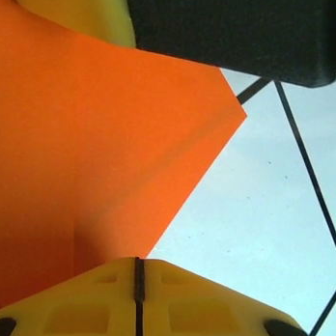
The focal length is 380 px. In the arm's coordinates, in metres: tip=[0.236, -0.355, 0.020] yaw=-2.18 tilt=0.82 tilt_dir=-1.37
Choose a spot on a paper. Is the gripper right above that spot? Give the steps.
Paper: at (20, 117)
Spot straight below the gripper: (115, 268)
Gap right in the image ≈ -0.027 m
Gap up in the image ≈ 0.039 m
Image right, in the arm's axes = (cos(yaw), sin(yaw)) = (cos(-2.18), sin(-2.18)) = (-0.572, -0.820)
Image up, in the arm's axes = (-sin(yaw), cos(yaw)) = (0.820, -0.572)
Move = gap right × image right + gap up × image up = -0.027 × (-0.572, -0.820) + 0.039 × (0.820, -0.572) = (0.047, 0.000) m
Target = tip + move = (0.236, -0.355) + (0.047, 0.000) = (0.283, -0.355) m
Length of the move = √(0.047² + 0.000²) = 0.047 m
Lined up (within 0.02 m)? 0.047 ≥ 0.02, so no
